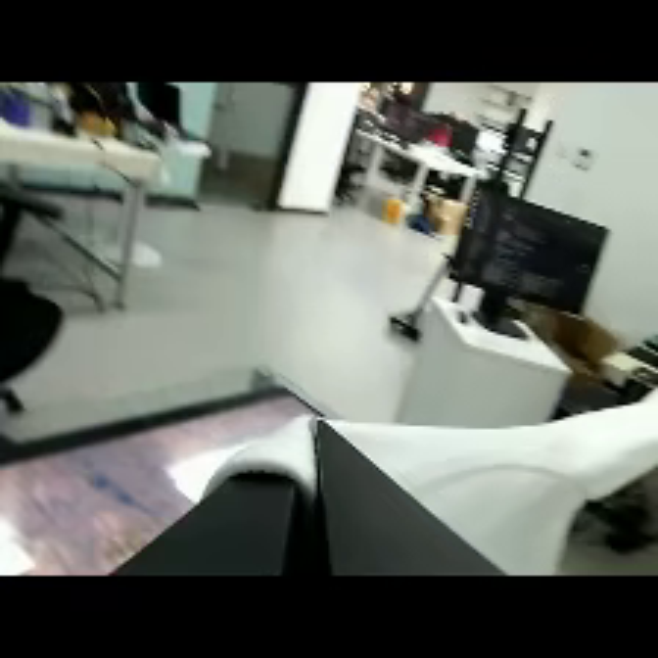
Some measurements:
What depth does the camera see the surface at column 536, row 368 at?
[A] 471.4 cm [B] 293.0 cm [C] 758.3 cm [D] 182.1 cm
B
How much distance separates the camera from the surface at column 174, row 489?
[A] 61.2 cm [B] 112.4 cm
B
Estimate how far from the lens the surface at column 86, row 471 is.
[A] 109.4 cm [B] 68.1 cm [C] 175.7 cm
A
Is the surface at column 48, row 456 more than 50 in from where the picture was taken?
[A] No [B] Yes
A
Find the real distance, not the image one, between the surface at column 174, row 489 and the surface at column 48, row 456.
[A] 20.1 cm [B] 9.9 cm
A
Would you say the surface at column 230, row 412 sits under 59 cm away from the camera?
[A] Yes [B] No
B
